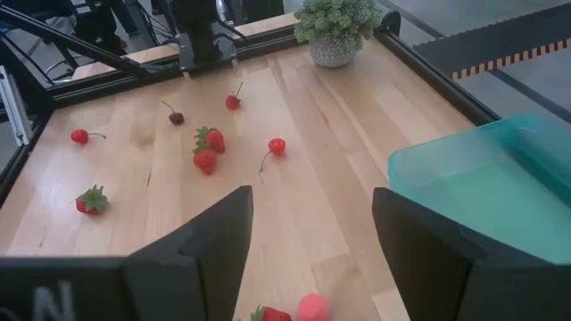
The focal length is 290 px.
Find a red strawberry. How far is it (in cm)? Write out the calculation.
Pixel: (205, 155)
Edges: (196, 149), (214, 167)
Span in pixels = sqrt((214 - 196)^2 + (167 - 149)^2) = 25 px
True span ≈ 3.6 cm
Depth = focal length * true span / span in pixels = 290 * 3.6 / 25 = 41.8 cm
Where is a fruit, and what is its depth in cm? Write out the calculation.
Pixel: (92, 203)
Edges: (85, 192), (100, 213)
Span in pixels = sqrt((100 - 85)^2 + (213 - 192)^2) = 26 px
True span ≈ 3.4 cm
Depth = focal length * true span / span in pixels = 290 * 3.4 / 26 = 37.9 cm
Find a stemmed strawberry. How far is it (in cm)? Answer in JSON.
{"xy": [233, 102], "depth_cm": 51.9}
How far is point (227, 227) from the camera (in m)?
0.077
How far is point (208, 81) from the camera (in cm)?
60.5
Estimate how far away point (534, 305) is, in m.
0.046
